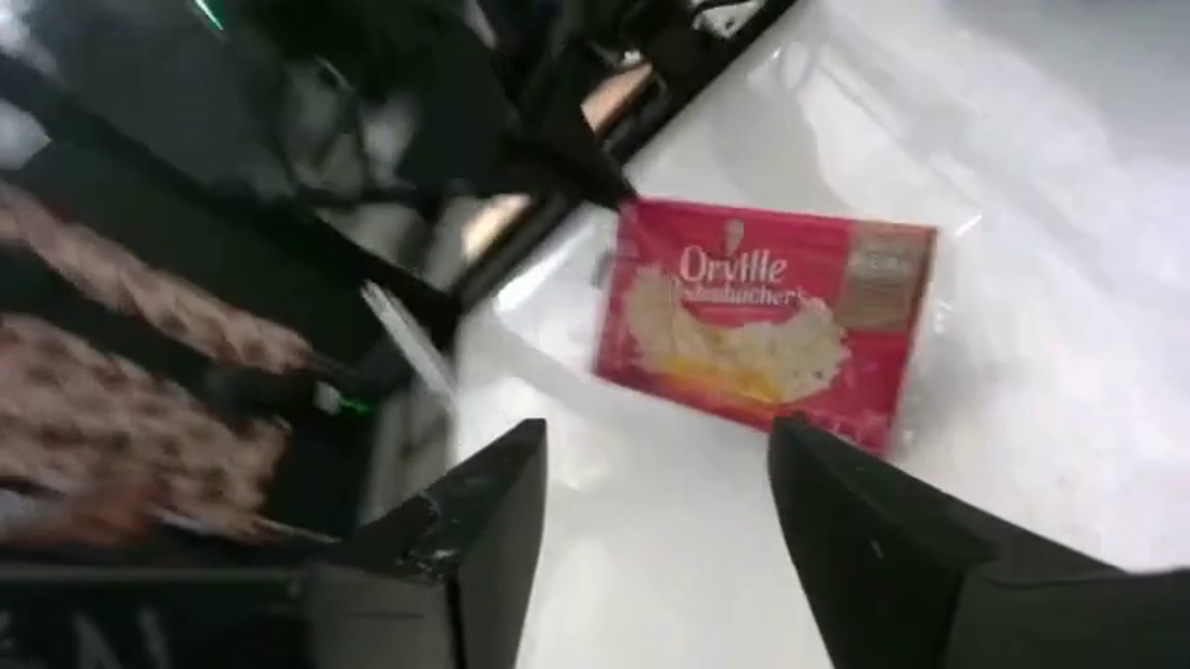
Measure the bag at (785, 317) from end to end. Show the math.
Real size: about 14.8 cm
Opposite edges: (608, 282), (913, 343)
Size in pixels = sqrt((913 - 608)^2 + (343 - 282)^2) = 311 px
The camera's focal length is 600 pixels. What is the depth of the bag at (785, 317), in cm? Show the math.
Depth = focal length * real size / size in pixels = 600 * 14.8 / 311 = 28.6 cm
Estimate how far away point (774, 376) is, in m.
0.275
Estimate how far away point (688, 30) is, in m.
0.488
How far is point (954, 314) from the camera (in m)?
0.270
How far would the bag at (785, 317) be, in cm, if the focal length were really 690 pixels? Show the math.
Depth = focal length * real size / size in pixels = 690 * 14.8 / 311 = 32.8 cm
